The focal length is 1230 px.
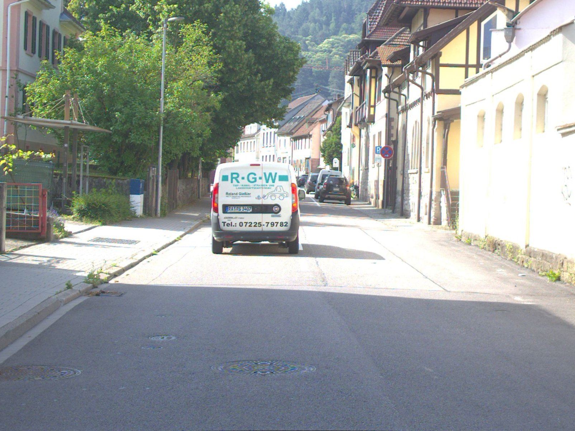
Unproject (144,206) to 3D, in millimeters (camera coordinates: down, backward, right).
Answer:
(-280, -38365, -4461)

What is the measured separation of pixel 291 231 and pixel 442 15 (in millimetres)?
24408

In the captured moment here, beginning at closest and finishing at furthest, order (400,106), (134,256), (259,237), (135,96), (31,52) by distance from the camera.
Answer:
(134,256) < (259,237) < (135,96) < (31,52) < (400,106)

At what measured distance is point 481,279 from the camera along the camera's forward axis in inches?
778

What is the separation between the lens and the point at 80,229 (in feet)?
97.6

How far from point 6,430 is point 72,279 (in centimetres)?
938

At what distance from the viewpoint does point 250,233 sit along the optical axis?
2370 centimetres

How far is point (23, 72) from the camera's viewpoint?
2080 inches

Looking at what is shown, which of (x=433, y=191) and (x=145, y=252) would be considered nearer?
(x=145, y=252)

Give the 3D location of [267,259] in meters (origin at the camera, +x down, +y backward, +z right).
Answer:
(0.81, -22.96, -0.37)

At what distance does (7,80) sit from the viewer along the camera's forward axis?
2080 inches

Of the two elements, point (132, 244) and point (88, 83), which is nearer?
point (132, 244)

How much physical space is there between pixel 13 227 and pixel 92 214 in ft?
42.7

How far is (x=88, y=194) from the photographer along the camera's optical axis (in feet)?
115

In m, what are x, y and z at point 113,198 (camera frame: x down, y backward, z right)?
(-0.48, -34.26, -4.85)

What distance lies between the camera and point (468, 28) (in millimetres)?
41415

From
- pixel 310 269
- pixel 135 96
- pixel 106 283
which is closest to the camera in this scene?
pixel 106 283

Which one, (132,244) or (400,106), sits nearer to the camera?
(132,244)

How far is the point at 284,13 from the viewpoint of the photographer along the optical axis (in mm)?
58794

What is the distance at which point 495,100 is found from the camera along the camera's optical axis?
91.9 feet

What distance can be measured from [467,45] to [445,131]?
301 centimetres

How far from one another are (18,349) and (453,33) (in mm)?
34153

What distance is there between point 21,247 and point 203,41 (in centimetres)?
2884
